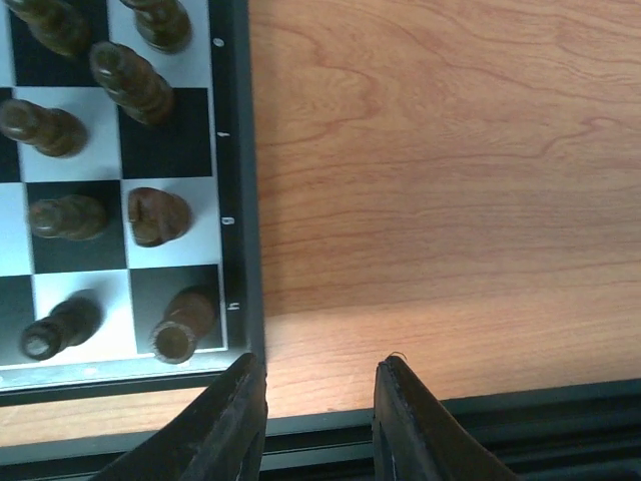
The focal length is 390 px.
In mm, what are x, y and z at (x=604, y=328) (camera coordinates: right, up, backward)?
(141, -44, -193)

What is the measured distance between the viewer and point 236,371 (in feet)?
0.253

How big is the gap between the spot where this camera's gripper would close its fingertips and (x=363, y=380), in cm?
8.6

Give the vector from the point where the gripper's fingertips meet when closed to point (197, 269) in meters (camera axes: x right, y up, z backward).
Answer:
(-0.046, 0.023, -0.048)

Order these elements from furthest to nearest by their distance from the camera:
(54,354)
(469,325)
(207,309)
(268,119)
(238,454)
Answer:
(469,325)
(268,119)
(207,309)
(54,354)
(238,454)

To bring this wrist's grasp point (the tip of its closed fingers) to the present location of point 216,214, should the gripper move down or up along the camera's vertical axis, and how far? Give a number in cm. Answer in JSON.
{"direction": "up", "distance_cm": 4.3}

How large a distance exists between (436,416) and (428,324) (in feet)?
0.392

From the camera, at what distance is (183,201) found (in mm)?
137

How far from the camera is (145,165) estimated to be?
0.454 feet

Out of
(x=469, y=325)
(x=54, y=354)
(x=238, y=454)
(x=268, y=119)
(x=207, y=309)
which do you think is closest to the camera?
(x=238, y=454)

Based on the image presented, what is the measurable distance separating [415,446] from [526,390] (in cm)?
16.4

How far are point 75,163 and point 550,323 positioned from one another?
214 mm

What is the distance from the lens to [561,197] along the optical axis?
184 mm

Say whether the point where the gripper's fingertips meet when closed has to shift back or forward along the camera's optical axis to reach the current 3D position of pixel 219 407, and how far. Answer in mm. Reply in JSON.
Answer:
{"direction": "back", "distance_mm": 32}

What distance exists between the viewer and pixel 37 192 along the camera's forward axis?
0.133 m

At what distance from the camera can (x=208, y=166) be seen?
0.142 metres

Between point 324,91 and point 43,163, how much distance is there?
10.7 cm

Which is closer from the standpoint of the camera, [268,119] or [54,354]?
[54,354]

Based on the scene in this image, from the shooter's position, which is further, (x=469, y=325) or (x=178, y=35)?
(x=469, y=325)

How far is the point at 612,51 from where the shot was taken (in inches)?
7.18

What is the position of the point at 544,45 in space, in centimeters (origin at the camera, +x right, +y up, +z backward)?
(10.2, 8.9, -17.7)

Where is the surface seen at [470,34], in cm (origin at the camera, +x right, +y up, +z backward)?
(6.6, 9.0, -17.1)

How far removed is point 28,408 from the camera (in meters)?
0.153

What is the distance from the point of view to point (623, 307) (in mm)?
194

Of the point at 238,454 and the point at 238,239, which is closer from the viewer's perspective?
the point at 238,454

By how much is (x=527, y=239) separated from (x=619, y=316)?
6.6 cm

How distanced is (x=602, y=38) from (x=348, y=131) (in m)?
0.130
